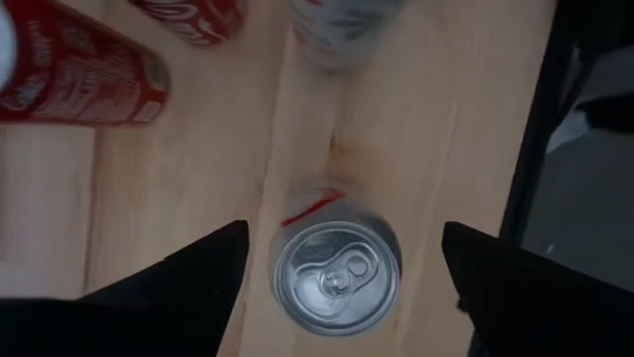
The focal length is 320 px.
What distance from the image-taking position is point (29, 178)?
0.254m

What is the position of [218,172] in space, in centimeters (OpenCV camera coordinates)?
(-8.0, -0.8, 25.4)

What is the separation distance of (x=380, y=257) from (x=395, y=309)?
0.522 ft

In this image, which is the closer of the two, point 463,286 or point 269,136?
point 463,286

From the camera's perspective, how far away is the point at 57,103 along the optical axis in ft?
0.492

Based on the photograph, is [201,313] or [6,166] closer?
[201,313]

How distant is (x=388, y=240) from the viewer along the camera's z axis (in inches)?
5.57

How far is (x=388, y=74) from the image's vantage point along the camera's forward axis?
24.4cm

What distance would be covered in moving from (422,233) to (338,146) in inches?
3.92

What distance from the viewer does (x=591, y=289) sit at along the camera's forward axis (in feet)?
0.205

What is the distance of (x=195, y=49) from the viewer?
9.47 inches

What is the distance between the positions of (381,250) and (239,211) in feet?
0.497

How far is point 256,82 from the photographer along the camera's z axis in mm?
244

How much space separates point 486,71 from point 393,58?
0.239 ft

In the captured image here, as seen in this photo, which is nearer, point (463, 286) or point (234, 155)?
point (463, 286)

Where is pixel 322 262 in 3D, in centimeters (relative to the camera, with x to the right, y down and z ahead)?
(0.1, 3.4, 13.6)

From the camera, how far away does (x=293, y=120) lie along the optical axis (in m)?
0.248
